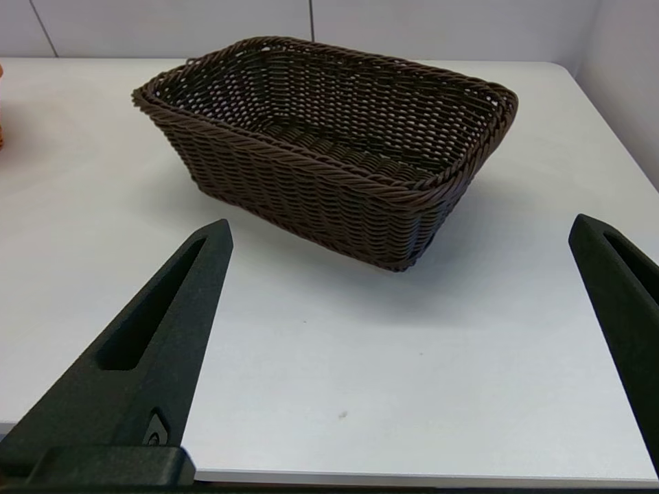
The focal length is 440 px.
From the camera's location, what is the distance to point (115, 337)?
3.30 inches

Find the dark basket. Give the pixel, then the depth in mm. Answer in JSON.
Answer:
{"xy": [331, 145], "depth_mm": 484}

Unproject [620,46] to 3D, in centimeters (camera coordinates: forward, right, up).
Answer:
(53.5, 36.9, 25.5)

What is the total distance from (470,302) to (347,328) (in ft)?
0.30

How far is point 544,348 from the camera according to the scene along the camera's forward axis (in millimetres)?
284

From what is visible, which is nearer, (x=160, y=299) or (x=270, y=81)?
(x=160, y=299)

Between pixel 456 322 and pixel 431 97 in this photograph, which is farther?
pixel 431 97

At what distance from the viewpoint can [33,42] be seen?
718 mm

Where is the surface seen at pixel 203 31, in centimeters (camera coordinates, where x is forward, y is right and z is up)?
(67.5, -18.7, 32.2)

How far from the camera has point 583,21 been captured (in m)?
0.60

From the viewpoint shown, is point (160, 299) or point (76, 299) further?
point (76, 299)

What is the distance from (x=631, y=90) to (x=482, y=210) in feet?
0.96

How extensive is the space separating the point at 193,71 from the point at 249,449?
1.118ft

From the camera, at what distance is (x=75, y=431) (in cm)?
6.7

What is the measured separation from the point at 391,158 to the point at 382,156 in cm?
1.1

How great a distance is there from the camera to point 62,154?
51.2 cm

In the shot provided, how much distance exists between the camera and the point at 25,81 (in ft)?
2.21

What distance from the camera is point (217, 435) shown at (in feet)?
0.84
